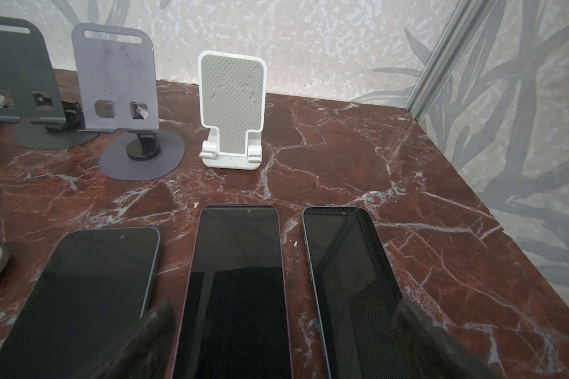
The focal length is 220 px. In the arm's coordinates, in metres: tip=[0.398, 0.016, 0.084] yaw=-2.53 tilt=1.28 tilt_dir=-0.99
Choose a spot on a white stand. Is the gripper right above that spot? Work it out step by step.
White stand: pixel (230, 111)
Going straight down, the gripper lands at: (267, 350)
Gap right in the picture: about -0.049 m
Gap up in the picture: about 0.184 m
Picture right, in the arm's axes = (cos(yaw), sin(yaw)) = (cos(-2.53), sin(-2.53)) = (-0.819, -0.574)
Picture up, in the arm's axes = (-sin(yaw), cos(yaw)) = (0.574, -0.819)
Move = gap right * picture right + gap up * picture up = -0.049 * (-0.819, -0.574) + 0.184 * (0.574, -0.819) = (0.146, -0.123) m
New position = tip + move = (0.398, 0.016) + (0.146, -0.123) = (0.544, -0.107) m
Length of the move = sqrt(0.146^2 + (-0.123)^2) = 0.191 m
Lined up (within 0.02 m)? 0.191 >= 0.02, so no
